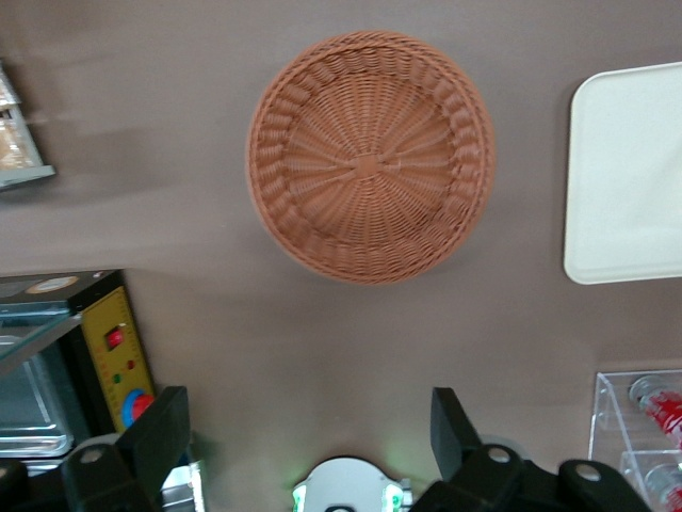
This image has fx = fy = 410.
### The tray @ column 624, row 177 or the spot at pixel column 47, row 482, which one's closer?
spot at pixel column 47, row 482

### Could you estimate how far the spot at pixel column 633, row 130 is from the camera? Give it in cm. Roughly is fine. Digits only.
50

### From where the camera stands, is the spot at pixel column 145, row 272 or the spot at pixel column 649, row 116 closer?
spot at pixel column 649, row 116

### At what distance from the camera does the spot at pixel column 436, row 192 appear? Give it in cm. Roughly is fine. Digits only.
53

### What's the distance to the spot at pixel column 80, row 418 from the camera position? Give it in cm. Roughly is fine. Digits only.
54

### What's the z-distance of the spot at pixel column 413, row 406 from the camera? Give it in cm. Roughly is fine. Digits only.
66

